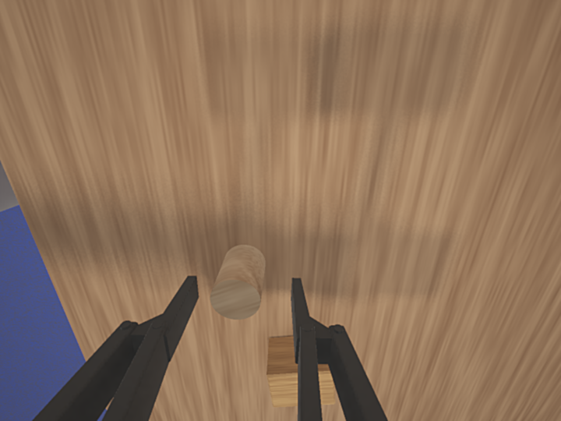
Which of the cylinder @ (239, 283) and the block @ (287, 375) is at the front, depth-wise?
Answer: The cylinder.
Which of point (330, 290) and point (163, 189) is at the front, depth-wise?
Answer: Point (163, 189).
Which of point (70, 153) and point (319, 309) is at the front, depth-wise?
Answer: Point (70, 153).
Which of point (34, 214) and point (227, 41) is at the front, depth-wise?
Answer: Point (227, 41).
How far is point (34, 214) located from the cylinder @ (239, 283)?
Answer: 15.2 cm.
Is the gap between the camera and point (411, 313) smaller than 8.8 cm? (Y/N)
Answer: N.
